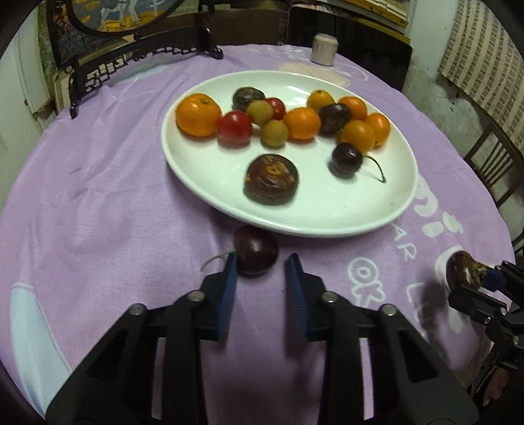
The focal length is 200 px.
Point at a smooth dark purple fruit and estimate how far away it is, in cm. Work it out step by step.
Pixel: (255, 245)
Opposite edges: (236, 252), (277, 246)
Size in the image = sqrt((277 - 236)^2 + (252 - 246)^2) = 41 px
True size: about 2.4 cm
Depth = focal length * true size / size in the image = 200 * 2.4 / 41 = 11.7 cm
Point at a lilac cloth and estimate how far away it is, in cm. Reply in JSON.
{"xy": [101, 228], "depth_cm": 12.4}
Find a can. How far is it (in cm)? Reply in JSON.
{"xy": [324, 49], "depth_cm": 37.4}
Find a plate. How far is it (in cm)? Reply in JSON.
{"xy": [328, 205], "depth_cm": 15.0}
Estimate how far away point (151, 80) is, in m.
0.30
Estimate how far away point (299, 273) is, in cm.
10.1
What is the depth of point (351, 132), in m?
0.17
